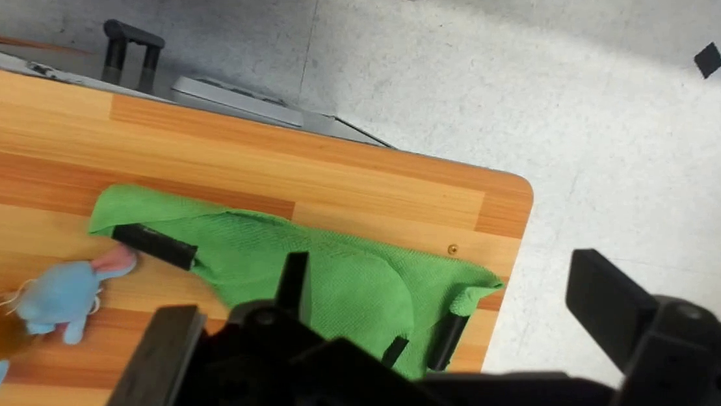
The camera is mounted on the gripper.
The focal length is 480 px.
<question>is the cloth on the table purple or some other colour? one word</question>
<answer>green</answer>
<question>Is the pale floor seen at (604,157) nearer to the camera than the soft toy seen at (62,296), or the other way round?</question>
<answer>The soft toy.</answer>
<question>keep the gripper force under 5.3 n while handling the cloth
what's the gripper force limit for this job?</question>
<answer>under 5.3 n</answer>
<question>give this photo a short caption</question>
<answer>A robot gripper hovers over a wooden table with a green cloth and a small plush toy on it.</answer>
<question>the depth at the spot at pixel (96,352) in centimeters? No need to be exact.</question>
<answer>33 centimetres.</answer>
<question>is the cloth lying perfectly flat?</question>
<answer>no, it's a bit rumpled, with a corner folded over.</answer>
